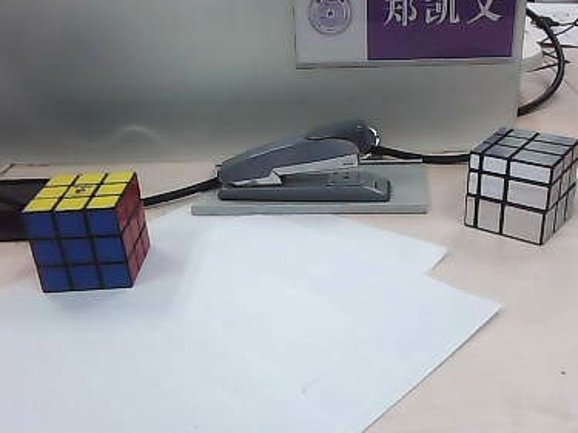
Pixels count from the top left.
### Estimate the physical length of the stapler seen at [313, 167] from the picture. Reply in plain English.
I'd say 4.2 inches.

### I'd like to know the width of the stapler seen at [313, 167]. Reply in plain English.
Approximately 2.0 inches.

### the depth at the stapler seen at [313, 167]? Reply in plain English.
Around 21.1 inches.

